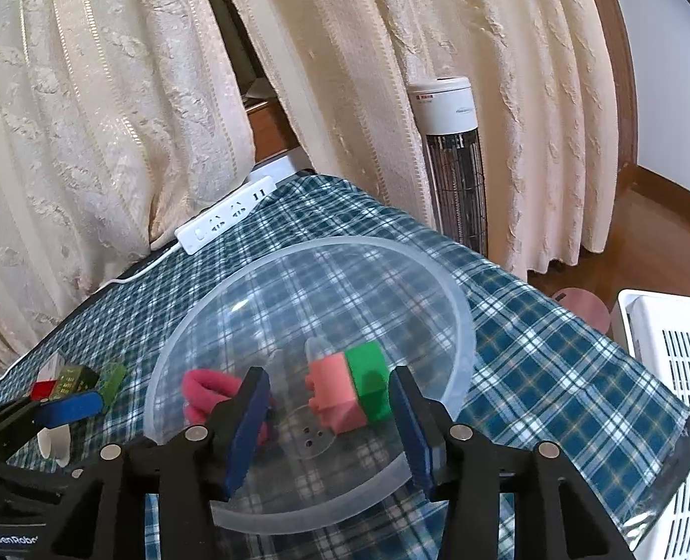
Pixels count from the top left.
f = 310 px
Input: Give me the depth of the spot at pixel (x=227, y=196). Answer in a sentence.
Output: The spot at pixel (x=227, y=196) is at a depth of 46.6 centimeters.
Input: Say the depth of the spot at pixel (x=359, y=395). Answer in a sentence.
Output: In camera coordinates, the spot at pixel (x=359, y=395) has a depth of 13.9 centimeters.
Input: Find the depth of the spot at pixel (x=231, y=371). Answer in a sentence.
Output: The range from the camera to the spot at pixel (x=231, y=371) is 22.2 centimeters.
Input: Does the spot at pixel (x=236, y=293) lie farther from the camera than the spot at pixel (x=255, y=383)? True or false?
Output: True.
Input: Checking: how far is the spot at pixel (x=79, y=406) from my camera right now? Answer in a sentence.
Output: The spot at pixel (x=79, y=406) lies at roughly 14.0 centimeters from the camera.
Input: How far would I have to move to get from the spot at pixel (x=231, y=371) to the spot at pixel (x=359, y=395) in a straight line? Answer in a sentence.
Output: The 3D distance between the spot at pixel (x=231, y=371) and the spot at pixel (x=359, y=395) comes to 12.8 centimeters.
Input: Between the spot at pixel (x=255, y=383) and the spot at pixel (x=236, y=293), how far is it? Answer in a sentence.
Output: Measured point to point, the spot at pixel (x=236, y=293) and the spot at pixel (x=255, y=383) are 17.9 centimeters apart.
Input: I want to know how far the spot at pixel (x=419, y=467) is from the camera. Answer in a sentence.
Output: The camera sees the spot at pixel (x=419, y=467) at a depth of 7.0 centimeters.
